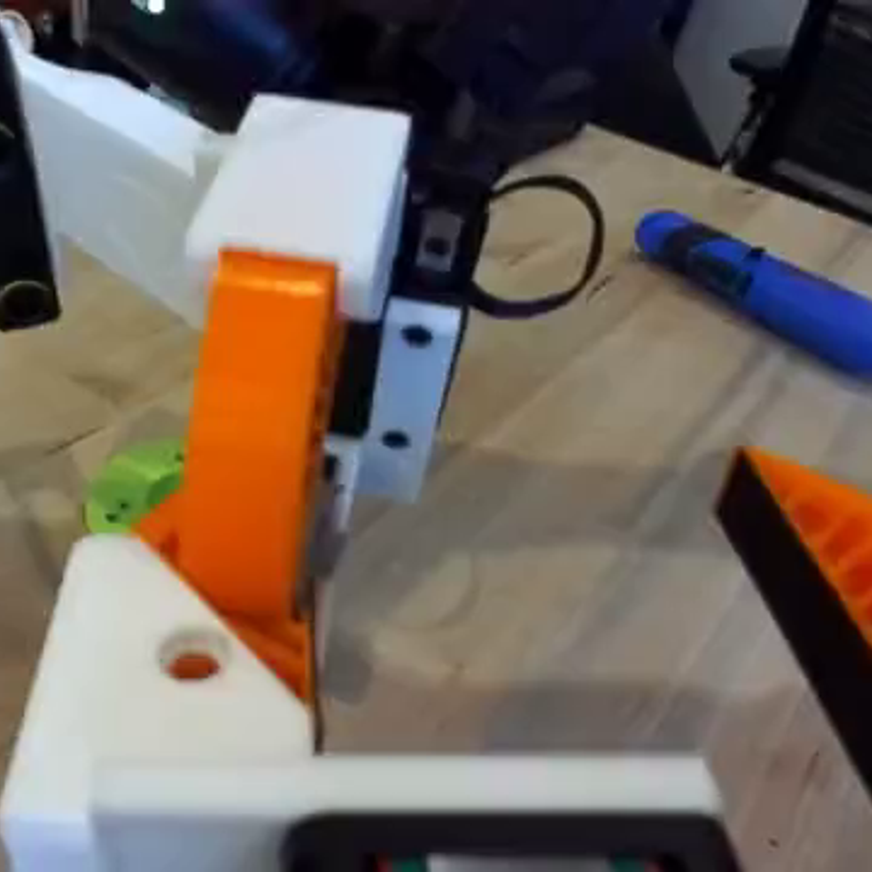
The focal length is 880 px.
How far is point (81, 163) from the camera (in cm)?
26.5
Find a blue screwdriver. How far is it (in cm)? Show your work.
Location: (834, 323)
Endpoints: (771, 327), (799, 270)
Span in the image = √((799 − 771)² + (327 − 270)²) = 64 px
True span ≈ 4.1 cm
Depth = focal length × true span ÷ span in the image = 880 × 4.1 ÷ 64 = 56.4 cm
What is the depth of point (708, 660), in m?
0.374
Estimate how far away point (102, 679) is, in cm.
11.2
